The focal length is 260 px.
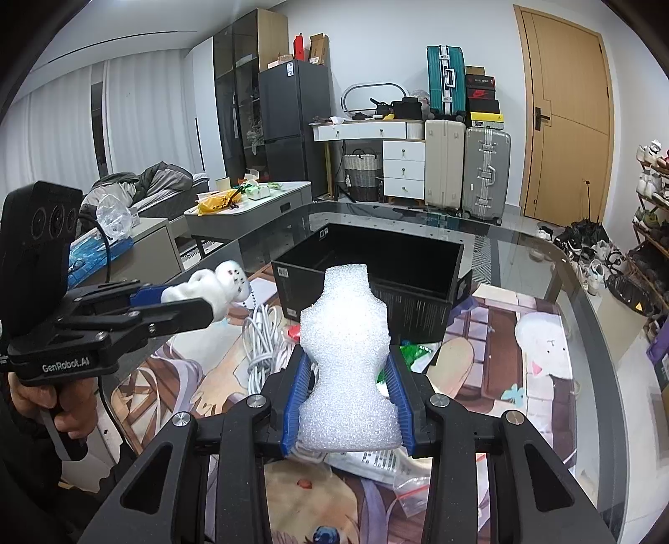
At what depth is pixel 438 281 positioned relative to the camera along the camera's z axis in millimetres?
297

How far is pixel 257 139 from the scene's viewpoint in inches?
90.84

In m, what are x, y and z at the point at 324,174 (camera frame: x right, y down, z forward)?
(-0.229, -1.146, 2.361)

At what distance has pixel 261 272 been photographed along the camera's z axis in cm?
38.6

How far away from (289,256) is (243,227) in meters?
0.943

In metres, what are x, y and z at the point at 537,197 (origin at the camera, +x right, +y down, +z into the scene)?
(1.744, -0.846, 1.764)

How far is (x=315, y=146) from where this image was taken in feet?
7.069

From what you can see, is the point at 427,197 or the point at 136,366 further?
the point at 427,197

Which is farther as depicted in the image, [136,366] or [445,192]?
[445,192]

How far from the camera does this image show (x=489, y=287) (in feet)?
1.060

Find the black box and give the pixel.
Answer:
(372,267)

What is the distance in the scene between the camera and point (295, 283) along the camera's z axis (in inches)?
9.94

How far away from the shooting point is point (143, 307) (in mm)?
111

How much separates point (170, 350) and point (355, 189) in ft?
7.316

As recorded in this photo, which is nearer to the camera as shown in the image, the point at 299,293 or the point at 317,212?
the point at 299,293

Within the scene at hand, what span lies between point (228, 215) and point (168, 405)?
1.055 m

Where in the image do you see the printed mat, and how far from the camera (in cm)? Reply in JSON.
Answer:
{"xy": [502, 377], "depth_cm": 20.2}

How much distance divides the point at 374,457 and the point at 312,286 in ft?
0.525

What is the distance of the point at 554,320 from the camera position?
0.829 feet
